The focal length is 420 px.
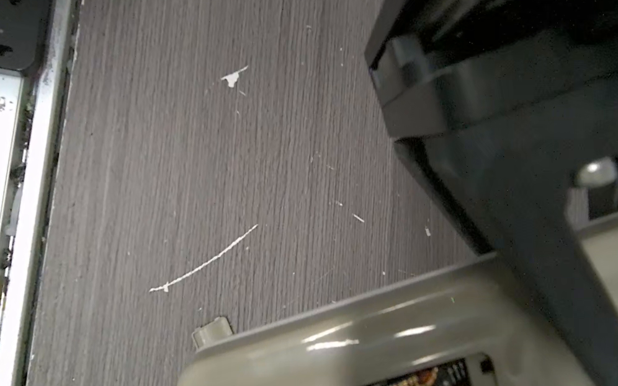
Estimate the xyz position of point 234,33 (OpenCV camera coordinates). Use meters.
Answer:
(-0.053, -0.105, 0.302)

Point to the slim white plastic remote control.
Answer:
(384, 344)

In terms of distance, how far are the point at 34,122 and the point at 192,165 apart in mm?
96

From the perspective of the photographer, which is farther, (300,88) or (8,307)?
(300,88)

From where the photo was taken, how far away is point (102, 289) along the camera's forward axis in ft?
0.85

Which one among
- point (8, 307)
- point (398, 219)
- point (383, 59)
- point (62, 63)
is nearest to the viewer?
point (383, 59)

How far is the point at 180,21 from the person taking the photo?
0.29 metres

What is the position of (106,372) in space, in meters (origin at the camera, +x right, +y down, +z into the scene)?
(-0.125, 0.105, 0.252)

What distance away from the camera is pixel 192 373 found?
3.74 inches

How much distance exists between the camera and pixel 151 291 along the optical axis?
265 millimetres

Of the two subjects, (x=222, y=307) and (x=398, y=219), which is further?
(x=398, y=219)

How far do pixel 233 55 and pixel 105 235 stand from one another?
14.3 centimetres

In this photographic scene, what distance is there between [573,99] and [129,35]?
0.936 feet

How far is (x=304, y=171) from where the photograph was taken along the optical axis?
0.30m

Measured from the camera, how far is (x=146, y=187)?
0.27 metres

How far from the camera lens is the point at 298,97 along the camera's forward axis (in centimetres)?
30.7

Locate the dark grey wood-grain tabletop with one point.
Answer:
(192, 132)

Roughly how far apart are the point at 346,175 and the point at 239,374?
0.23m

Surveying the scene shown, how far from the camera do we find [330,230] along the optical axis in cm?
30.1
